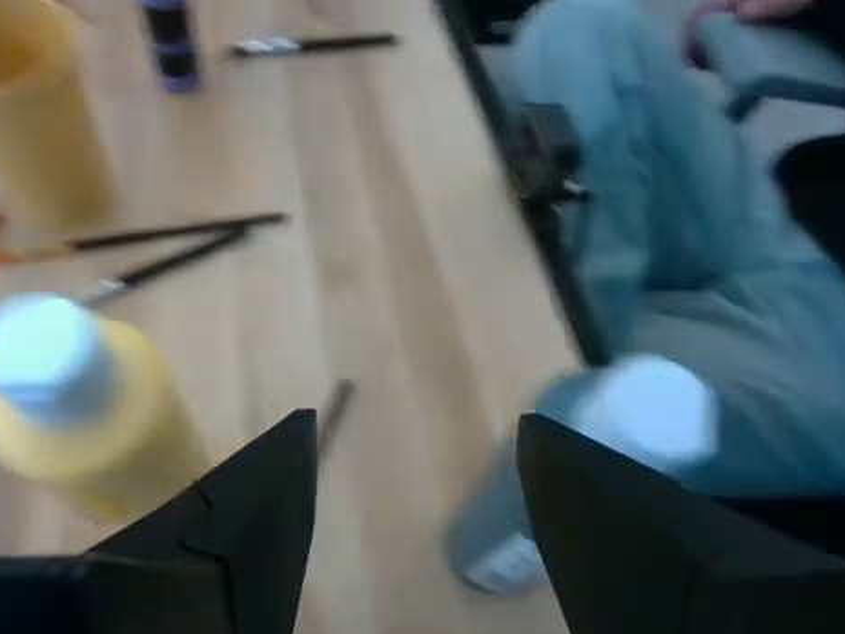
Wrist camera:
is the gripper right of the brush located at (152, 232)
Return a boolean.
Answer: true
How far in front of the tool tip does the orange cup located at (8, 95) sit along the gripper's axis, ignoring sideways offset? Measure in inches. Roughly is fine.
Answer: 7 in
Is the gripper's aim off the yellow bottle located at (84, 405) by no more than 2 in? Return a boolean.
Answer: false
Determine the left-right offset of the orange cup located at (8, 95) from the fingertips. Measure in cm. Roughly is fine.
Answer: left 17 cm
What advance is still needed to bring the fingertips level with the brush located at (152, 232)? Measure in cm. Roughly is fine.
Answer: 26 cm
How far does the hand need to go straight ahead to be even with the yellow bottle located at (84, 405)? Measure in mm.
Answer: 34 mm
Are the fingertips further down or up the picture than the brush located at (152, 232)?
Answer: down
